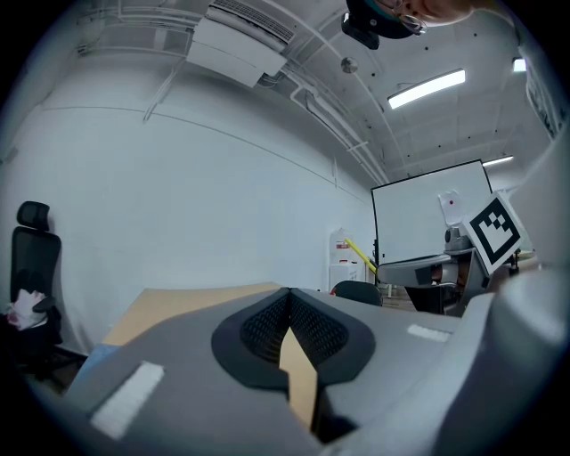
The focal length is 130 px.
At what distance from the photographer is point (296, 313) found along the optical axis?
0.312 feet

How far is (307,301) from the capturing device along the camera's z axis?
0.087 metres

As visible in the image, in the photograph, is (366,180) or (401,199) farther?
(366,180)

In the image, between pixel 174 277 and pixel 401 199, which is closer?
pixel 174 277

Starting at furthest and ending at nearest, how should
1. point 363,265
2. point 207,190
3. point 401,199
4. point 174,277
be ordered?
point 363,265, point 401,199, point 207,190, point 174,277

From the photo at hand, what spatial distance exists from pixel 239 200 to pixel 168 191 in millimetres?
529

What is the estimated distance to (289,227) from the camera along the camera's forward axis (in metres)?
1.357

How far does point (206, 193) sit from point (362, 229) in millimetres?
2703

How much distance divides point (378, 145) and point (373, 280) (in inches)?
131.30

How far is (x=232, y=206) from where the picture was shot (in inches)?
40.17

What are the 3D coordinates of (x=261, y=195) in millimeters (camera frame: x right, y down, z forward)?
(-229, -274, 1194)

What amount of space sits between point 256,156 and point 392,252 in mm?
1580

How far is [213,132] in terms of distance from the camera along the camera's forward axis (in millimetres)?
949

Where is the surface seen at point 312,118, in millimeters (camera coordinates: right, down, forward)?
(448, -1892, 1970)

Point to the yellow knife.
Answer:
(361, 256)

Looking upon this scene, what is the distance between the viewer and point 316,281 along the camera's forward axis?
1.526 metres

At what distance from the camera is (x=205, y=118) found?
0.903 metres

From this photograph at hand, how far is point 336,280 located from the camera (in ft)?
5.144
